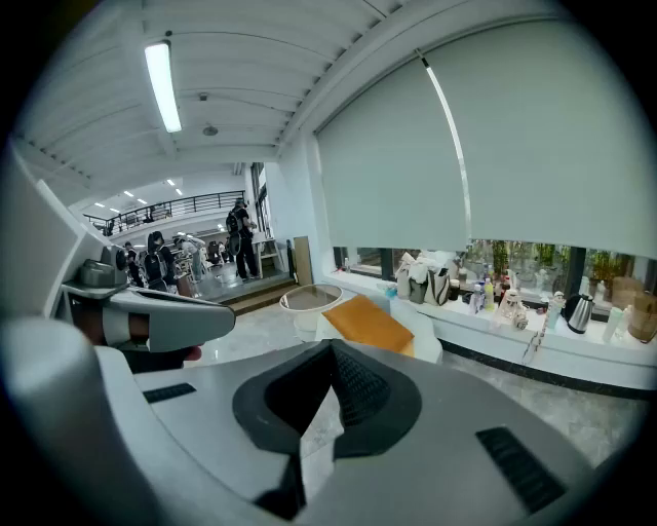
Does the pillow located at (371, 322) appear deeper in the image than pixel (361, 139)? no
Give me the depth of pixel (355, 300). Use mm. about 1182 mm
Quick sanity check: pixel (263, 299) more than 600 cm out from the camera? no
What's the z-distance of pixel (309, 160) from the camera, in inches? about 78.2 in
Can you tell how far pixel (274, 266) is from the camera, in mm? about 3704 mm
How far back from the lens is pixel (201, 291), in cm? about 267.7 cm
